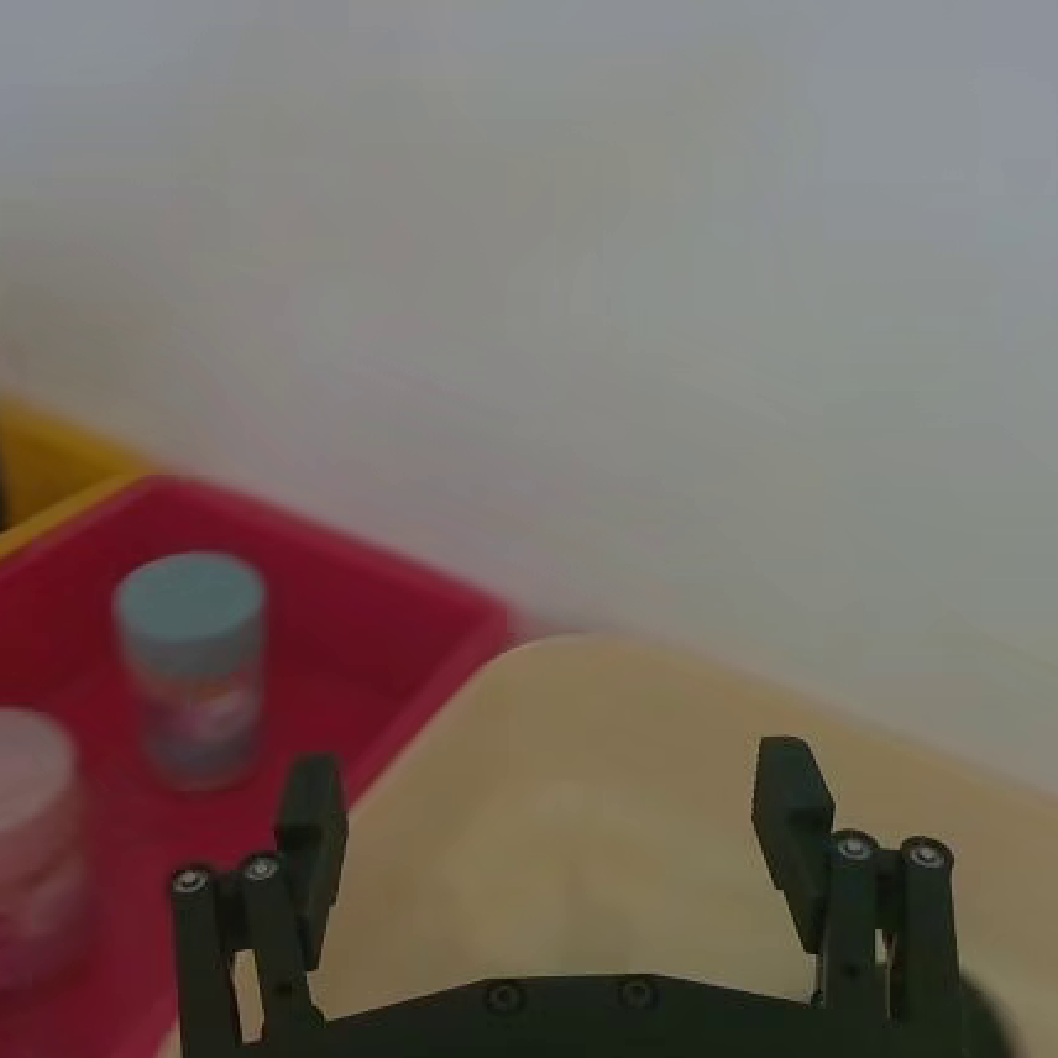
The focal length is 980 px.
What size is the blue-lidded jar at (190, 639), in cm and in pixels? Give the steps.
Actual span ~ 8.8 cm
Opposite edges: (190, 552), (190, 789)
Span in the image = 789 - 552 = 237 px
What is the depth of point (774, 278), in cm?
27.9
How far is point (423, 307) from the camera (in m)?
0.338
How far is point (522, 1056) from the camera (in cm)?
10.8
